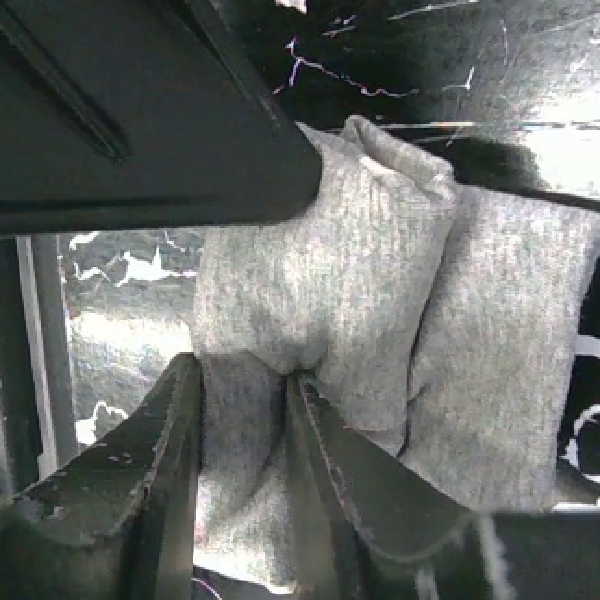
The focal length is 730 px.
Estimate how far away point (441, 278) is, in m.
0.133
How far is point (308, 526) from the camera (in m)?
0.110
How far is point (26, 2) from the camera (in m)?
0.090
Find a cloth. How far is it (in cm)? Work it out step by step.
Position in the image: (426, 293)
Opposite edges: (191, 326), (562, 407)
Apparent size = √((562 − 191)² + (407 − 326)²) = 380 px
Physical size ≈ 6.9 cm
Distance = focal length × physical size ÷ apparent size = 730 × 6.9 ÷ 380 = 13.3 cm
